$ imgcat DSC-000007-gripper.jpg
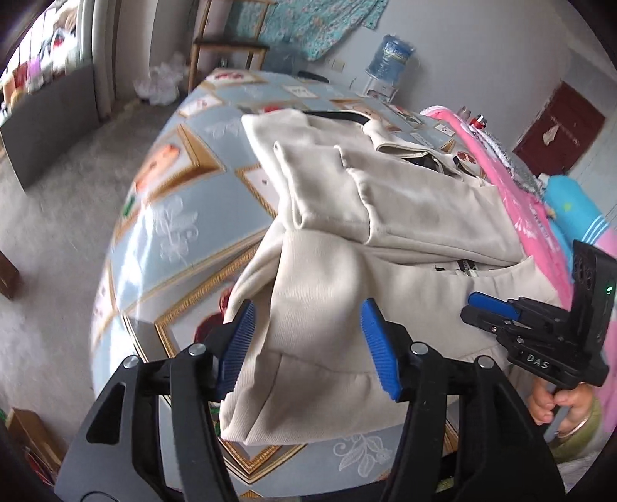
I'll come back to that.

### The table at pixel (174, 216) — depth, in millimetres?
165 mm.

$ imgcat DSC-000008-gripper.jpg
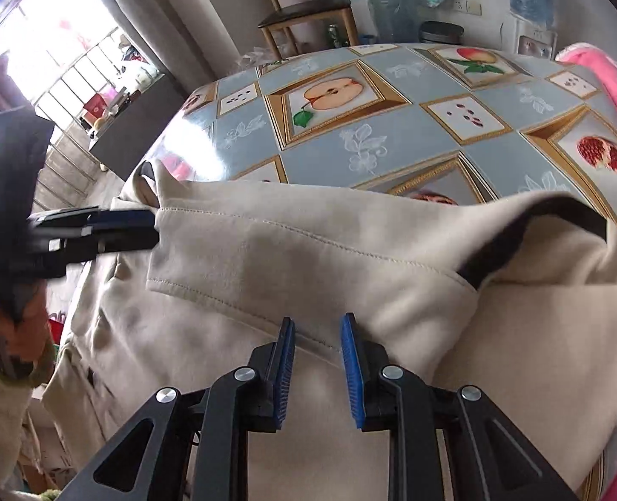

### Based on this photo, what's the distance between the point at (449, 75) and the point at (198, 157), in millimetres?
306 mm.

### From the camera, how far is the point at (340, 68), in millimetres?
277 mm.

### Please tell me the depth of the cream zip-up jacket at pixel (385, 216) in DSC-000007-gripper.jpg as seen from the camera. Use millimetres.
211 mm.

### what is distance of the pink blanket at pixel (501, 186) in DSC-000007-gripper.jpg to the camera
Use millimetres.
478 mm.

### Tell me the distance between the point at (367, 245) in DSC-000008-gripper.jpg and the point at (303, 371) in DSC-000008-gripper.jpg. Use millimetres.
72 mm.

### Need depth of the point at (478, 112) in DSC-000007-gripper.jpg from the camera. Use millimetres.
1741 mm.

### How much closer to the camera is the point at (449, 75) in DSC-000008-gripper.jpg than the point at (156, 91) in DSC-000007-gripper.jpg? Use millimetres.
731 mm.

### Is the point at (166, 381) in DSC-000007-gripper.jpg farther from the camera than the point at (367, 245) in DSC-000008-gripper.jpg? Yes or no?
No.

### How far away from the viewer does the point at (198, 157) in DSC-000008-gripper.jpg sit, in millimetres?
275 mm.

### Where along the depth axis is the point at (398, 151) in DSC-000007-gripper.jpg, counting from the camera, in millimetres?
308 mm.

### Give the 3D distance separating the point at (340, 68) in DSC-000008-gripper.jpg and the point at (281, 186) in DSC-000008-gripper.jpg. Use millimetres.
232 mm.

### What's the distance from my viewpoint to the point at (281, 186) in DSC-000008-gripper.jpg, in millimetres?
164 mm.

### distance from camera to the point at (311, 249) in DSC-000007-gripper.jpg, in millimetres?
157 mm.

